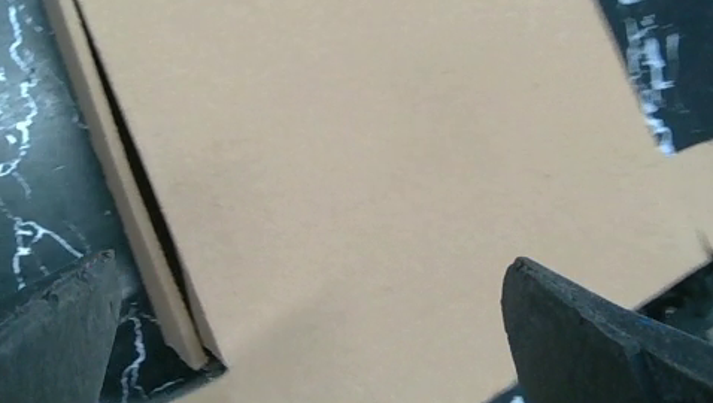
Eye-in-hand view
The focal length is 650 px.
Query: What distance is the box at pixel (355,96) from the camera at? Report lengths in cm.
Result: 28.8 cm
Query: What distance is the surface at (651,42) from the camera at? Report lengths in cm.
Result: 48.4 cm
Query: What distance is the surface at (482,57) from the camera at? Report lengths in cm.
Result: 31.3 cm
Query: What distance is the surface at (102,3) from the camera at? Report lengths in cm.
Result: 24.5 cm
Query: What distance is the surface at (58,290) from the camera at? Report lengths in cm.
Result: 11.3 cm
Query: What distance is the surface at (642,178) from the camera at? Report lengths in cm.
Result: 33.7 cm
